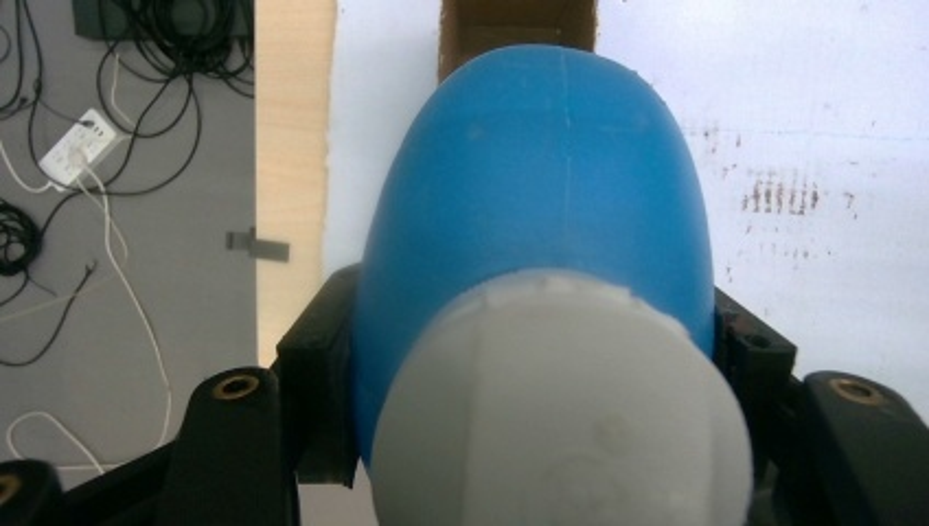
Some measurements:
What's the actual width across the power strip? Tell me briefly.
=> I'd estimate 99 mm.
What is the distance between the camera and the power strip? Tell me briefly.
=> Somewhere near 1165 mm.
